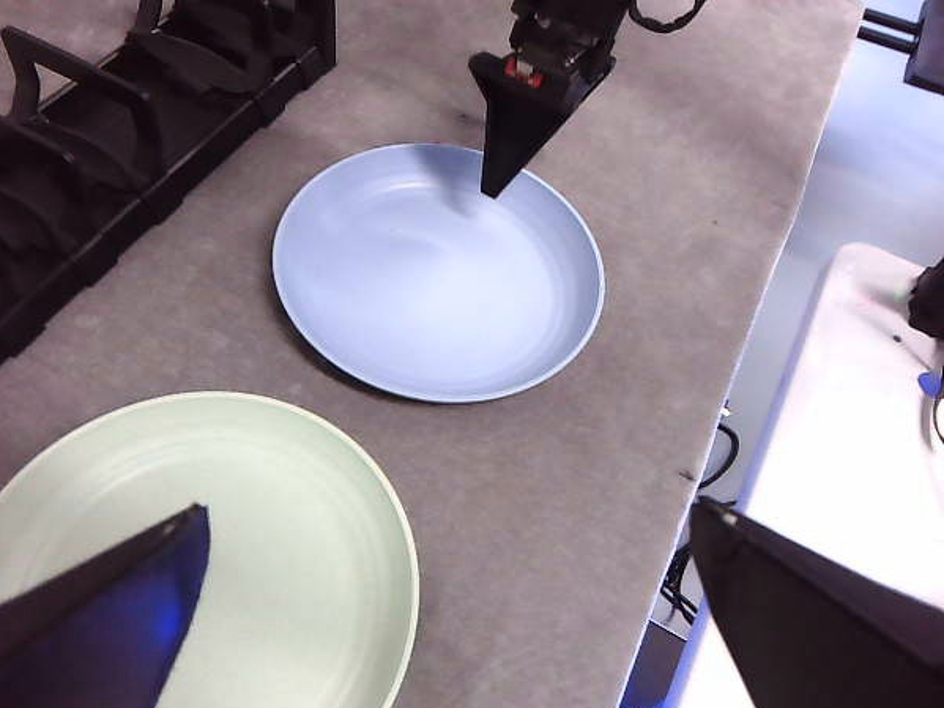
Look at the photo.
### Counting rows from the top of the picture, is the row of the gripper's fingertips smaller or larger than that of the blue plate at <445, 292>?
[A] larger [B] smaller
A

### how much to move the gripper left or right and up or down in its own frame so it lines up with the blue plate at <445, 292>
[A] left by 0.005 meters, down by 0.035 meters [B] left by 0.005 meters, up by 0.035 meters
A

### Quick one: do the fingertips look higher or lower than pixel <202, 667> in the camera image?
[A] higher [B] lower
A

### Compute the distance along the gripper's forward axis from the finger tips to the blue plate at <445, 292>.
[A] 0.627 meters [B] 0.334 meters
B

